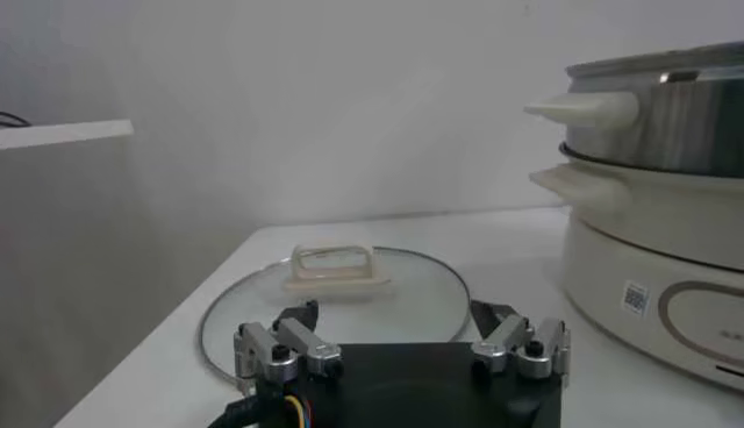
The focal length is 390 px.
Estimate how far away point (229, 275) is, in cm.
53.0
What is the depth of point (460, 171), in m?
0.67
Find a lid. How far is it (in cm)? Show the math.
Location: (409, 308)
Endpoints: (199, 326), (461, 279)
Size in the image = √((461 - 199)² + (326 - 279)²) = 266 px
True size ≈ 29.3 cm
Depth = focal length × true size / size in the image = 390 × 29.3 / 266 = 43.0 cm
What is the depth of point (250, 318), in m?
0.41
